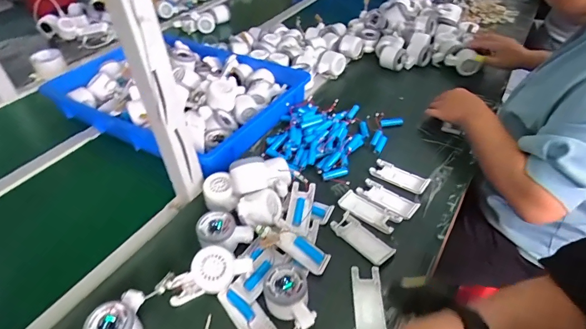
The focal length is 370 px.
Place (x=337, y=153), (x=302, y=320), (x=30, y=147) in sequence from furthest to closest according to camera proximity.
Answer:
1. (x=30, y=147)
2. (x=337, y=153)
3. (x=302, y=320)

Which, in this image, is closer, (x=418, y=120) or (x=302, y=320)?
(x=302, y=320)

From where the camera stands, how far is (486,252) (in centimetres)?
79.5

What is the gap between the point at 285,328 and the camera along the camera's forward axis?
48.0 centimetres

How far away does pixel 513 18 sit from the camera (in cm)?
125.6

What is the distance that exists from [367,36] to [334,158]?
21.33 inches

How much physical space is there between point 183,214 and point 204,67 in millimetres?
449

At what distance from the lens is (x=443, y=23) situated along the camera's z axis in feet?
3.557

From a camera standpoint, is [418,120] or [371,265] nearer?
[371,265]

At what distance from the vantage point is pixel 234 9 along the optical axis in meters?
1.883

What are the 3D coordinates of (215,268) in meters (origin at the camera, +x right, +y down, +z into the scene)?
(-0.105, 0.141, 0.497)

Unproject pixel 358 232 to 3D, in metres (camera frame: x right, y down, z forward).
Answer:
(0.107, 0.111, 0.594)

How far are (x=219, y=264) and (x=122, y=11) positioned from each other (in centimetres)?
34.1

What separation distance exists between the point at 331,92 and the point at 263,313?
2.013ft

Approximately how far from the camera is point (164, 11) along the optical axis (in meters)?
1.462

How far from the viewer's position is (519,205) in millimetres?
598

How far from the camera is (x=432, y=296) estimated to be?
36.0 cm

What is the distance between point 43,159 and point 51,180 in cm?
6.1

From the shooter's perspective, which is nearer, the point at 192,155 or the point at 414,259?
the point at 414,259

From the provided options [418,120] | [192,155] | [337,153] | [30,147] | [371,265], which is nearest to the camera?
[371,265]

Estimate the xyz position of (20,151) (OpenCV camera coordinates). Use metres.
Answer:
(-0.778, -0.036, 1.044)

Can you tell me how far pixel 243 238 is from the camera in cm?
57.1

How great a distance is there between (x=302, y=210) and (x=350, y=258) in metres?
0.113
